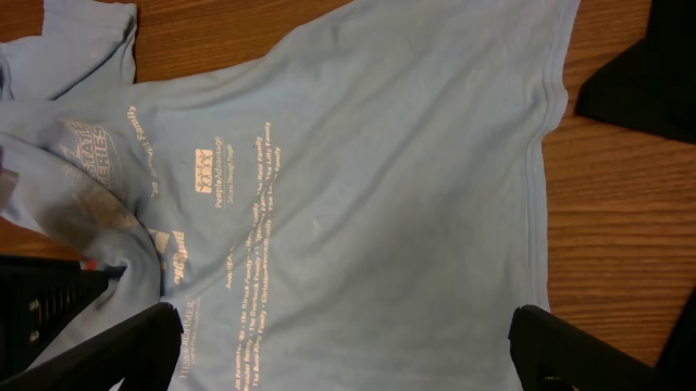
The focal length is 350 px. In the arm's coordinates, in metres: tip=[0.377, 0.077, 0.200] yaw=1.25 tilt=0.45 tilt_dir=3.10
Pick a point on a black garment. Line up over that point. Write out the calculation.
Black garment: at (638, 92)
Where the gripper would land: (378, 235)
Offset right in the image ≈ 0.196 m
Offset up in the image ≈ 0.113 m
Image right, in the arm's axes = (cos(yaw), sin(yaw)) = (cos(1.25), sin(1.25)) = (0.315, 0.949)
Image up, in the arm's axes = (-sin(yaw), cos(yaw)) = (-0.949, 0.315)
Move = offset right × image right + offset up × image up = 0.196 × (0.315, 0.949) + 0.113 × (-0.949, 0.315) = (-0.045, 0.222) m
Goal = tip + move = (0.377, 0.077) + (-0.045, 0.222) = (0.332, 0.299) m
Length of the move = √((-0.045)² + 0.222²) = 0.227 m
Lined up already (within 0.02 m)? 0.227 ≥ 0.02, so no
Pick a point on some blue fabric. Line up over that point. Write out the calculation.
Blue fabric: at (312, 178)
Where the gripper would land: (378, 235)
Offset right in the image ≈ -0.058 m
Offset up in the image ≈ 0.048 m
Image right, in the arm's axes = (cos(yaw), sin(yaw)) = (cos(1.25), sin(1.25)) = (0.315, 0.949)
Image up, in the arm's axes = (-sin(yaw), cos(yaw)) = (-0.949, 0.315)
Move = offset right × image right + offset up × image up = -0.058 × (0.315, 0.949) + 0.048 × (-0.949, 0.315) = (-0.064, -0.040) m
Goal = tip + move = (0.377, 0.077) + (-0.064, -0.040) = (0.313, 0.037) m
Length of the move = √((-0.064)² + (-0.040)²) = 0.075 m
Lined up already (within 0.02 m)? 0.075 ≥ 0.02, so no
